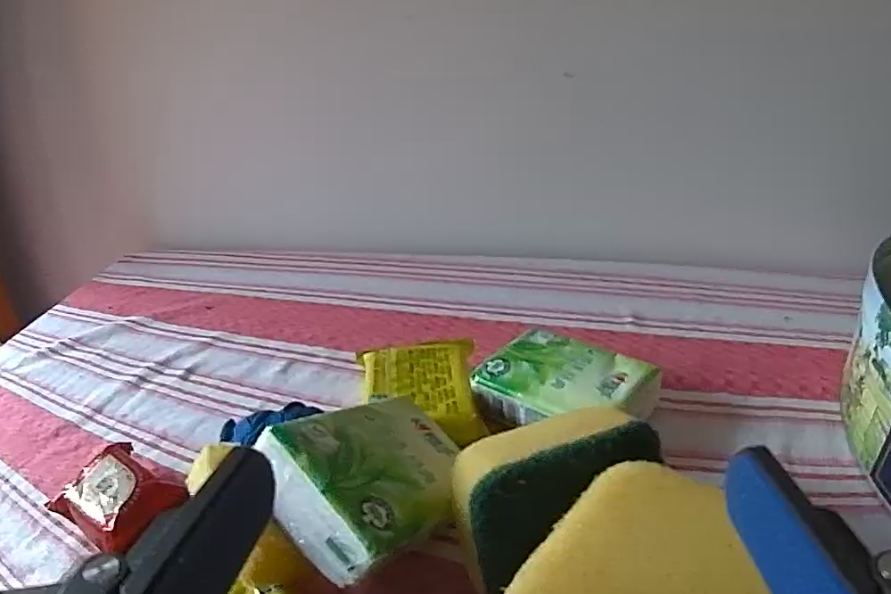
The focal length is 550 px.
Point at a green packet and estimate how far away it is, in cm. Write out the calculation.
Pixel: (540, 376)
Edges: (471, 380), (659, 369)
Span in the image = √((659 - 471)² + (380 - 369)²) = 188 px
Physical span ≈ 8.1 cm
Distance = focal length · physical span / span in the image = 550 · 8.1 / 188 = 23.7 cm
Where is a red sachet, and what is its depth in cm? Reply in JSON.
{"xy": [114, 497], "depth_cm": 16.8}
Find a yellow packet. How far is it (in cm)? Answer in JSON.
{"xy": [426, 372], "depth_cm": 24.4}
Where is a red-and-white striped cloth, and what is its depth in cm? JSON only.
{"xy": [174, 344], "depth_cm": 31.6}
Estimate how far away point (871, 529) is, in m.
0.154
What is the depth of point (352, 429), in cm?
16.8
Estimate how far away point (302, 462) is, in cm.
14.4
